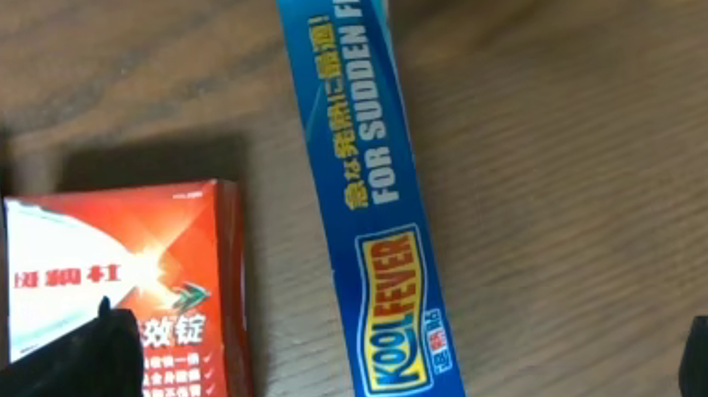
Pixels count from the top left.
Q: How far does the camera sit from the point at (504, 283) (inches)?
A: About 9.0 inches from the camera.
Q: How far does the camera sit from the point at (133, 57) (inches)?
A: About 9.1 inches from the camera.
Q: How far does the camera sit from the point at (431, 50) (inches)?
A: About 9.0 inches from the camera.
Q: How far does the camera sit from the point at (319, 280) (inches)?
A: About 9.1 inches from the camera.
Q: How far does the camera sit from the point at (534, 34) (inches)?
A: About 8.9 inches from the camera.
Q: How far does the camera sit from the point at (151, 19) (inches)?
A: About 9.1 inches from the camera.
